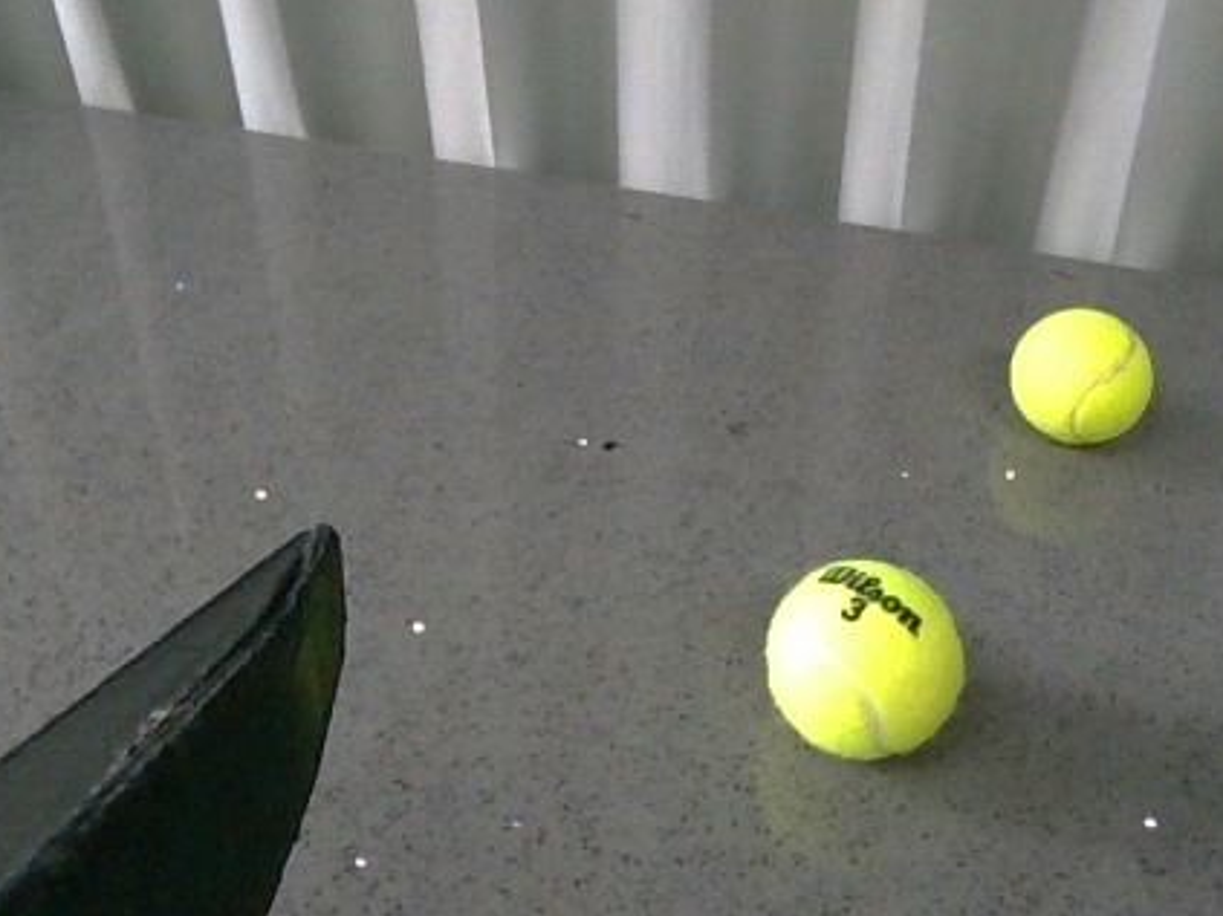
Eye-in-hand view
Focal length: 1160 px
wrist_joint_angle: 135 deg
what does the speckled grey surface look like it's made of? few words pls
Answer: Polished speckled stone or quartz
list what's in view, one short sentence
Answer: Two yellow-green balls on a speckled grey surface, a dark gripper finger at the lower left, and a pale ridged or pleated backdrop.
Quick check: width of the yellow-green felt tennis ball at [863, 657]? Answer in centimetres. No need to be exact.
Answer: about 7cm
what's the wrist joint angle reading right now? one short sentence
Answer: The wrist joint angle reads 135 degrees.
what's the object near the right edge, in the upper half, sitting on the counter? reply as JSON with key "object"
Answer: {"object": "tennis ball"}
